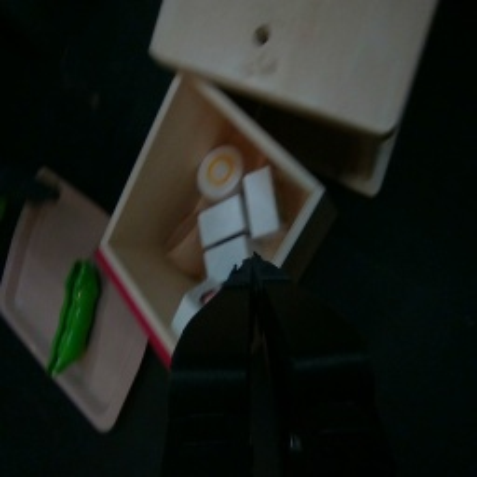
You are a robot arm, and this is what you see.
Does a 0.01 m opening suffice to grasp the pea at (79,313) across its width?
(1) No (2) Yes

1

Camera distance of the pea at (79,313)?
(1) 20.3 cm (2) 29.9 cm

2

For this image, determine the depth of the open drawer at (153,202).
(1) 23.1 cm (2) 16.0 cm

1

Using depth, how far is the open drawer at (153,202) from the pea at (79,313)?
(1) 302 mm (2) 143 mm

2

